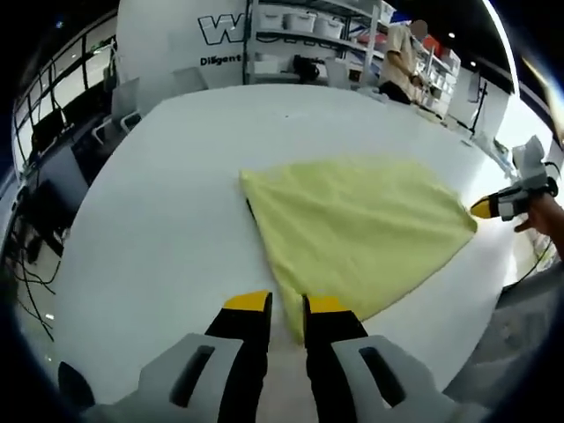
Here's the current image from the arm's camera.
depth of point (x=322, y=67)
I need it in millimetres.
1780 mm

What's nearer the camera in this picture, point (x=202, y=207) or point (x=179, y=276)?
point (x=179, y=276)

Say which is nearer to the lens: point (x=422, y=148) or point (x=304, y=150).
point (x=304, y=150)

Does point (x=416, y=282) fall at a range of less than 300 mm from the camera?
yes

